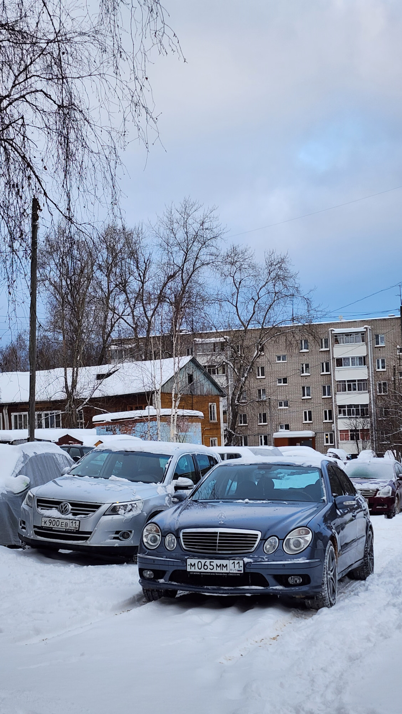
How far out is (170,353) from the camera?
4375 centimetres

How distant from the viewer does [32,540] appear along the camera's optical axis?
9688 mm

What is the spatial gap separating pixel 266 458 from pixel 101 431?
112 feet

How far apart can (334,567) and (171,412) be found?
32.7 meters

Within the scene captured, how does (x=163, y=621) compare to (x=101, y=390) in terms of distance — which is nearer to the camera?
(x=163, y=621)

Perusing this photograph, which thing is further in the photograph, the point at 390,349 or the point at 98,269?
the point at 390,349

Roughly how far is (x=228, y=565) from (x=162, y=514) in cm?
108

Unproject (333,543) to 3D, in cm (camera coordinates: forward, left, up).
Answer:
(709, -124, -174)

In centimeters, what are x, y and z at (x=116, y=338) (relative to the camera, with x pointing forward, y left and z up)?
(4934, 547, 118)

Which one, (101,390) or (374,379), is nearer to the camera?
(101,390)

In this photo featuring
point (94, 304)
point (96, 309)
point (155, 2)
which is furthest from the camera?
point (96, 309)

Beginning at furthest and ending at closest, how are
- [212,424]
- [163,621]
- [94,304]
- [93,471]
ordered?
[212,424] → [94,304] → [93,471] → [163,621]

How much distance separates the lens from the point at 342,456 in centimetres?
4544

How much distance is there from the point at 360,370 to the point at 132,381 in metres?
34.6

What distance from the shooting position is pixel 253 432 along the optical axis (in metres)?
74.5

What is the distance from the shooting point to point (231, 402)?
4931 centimetres

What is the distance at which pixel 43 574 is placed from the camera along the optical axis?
8.31 m

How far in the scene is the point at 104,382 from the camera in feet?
158

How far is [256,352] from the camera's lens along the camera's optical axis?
159ft

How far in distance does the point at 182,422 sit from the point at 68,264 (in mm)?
37269

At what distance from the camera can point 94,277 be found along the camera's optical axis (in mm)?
7707

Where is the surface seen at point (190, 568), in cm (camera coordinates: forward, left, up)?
(667, 9, -186)

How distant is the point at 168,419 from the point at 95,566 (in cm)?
3285
